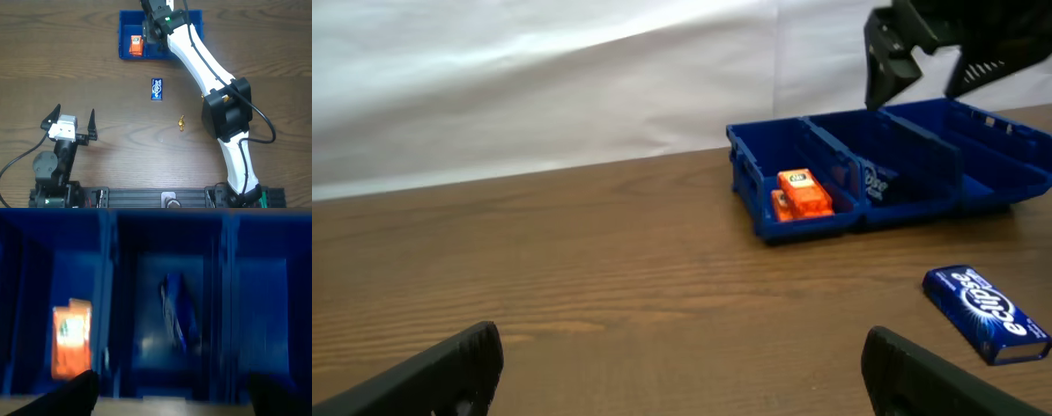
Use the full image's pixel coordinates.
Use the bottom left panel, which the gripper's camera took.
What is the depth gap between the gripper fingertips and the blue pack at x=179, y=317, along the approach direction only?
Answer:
9.6cm.
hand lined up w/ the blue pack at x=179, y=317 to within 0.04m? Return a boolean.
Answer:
True
